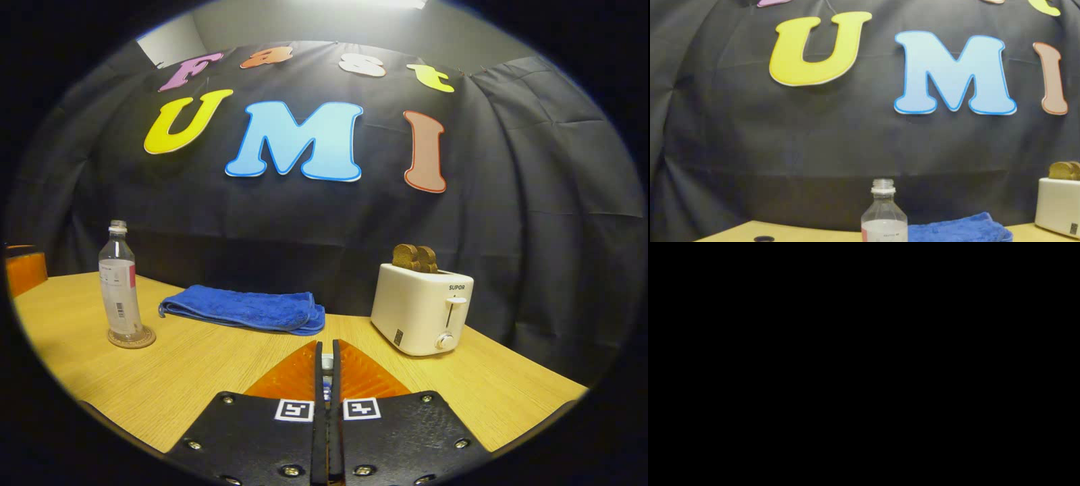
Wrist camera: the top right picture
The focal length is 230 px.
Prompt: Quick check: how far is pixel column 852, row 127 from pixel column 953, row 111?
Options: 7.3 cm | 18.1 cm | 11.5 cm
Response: 18.1 cm

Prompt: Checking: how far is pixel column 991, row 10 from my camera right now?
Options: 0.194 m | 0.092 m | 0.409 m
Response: 0.409 m

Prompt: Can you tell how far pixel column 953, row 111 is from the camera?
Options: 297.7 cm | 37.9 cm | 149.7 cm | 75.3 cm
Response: 37.9 cm

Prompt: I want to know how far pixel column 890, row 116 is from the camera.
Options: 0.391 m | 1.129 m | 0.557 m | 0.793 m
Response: 0.391 m

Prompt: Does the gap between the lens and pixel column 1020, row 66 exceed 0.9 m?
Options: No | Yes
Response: No

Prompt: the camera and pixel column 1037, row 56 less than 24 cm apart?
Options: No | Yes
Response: No

